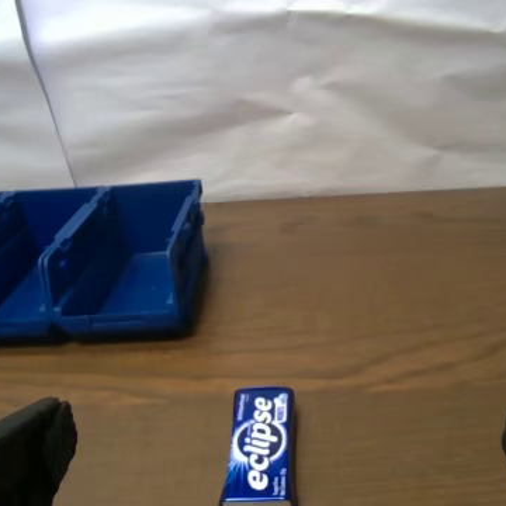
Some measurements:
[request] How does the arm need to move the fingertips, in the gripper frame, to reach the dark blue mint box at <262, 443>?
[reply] 2.1 centimeters to the left, 14.6 centimeters down and 10.9 centimeters forward
